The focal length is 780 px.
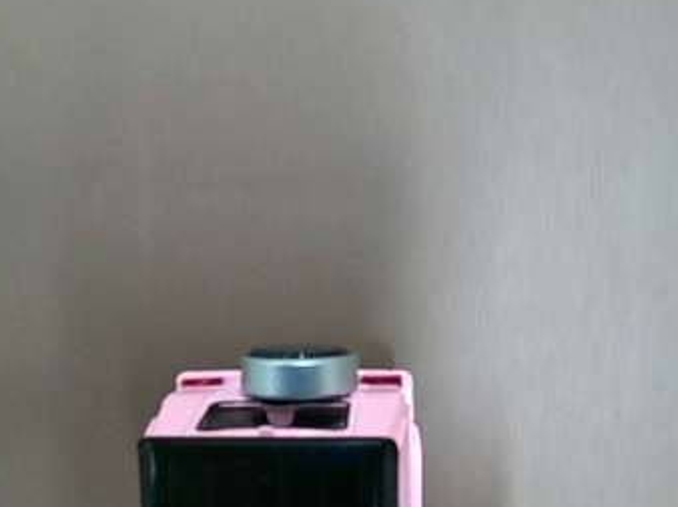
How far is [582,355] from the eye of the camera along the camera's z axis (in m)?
0.161

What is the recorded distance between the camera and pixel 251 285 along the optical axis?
0.544ft

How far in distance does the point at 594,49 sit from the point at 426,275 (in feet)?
0.186

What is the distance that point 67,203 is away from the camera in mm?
169

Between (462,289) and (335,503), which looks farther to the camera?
(462,289)

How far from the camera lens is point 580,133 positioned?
0.162 m

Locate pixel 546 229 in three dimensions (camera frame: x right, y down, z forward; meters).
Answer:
(0.043, -0.005, 0.162)

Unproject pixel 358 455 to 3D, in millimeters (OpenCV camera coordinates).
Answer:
(3, 32, 120)

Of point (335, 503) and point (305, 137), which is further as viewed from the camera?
point (305, 137)

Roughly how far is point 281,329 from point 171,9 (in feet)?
0.232

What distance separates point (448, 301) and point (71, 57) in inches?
3.74

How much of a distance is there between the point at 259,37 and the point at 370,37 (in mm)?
23

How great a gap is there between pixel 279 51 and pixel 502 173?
5.3 centimetres

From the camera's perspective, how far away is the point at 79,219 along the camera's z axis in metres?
0.169

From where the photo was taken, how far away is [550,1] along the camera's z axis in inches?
6.40

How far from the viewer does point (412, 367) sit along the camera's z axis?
0.535 feet

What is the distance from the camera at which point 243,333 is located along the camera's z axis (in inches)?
6.54

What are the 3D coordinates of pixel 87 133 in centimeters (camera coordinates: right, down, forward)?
(-5.4, -2.5, 16.8)

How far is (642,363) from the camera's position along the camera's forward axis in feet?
0.529

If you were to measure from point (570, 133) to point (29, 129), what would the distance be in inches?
4.48
